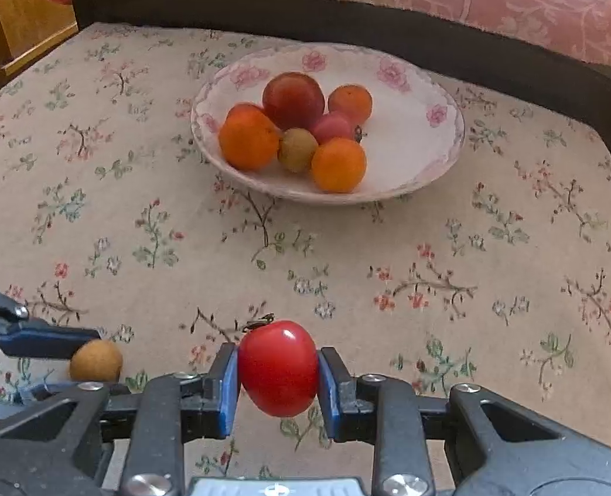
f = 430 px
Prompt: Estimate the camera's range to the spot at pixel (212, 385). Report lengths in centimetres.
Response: 10.3 centimetres

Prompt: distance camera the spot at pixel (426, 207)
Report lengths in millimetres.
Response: 272 millimetres

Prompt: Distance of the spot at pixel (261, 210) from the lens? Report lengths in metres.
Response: 0.267 metres

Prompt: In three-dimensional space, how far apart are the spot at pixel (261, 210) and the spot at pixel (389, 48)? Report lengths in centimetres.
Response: 22.4 centimetres

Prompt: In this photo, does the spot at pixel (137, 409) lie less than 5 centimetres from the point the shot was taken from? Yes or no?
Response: no

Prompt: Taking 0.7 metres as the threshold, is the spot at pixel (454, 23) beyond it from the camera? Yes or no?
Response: no

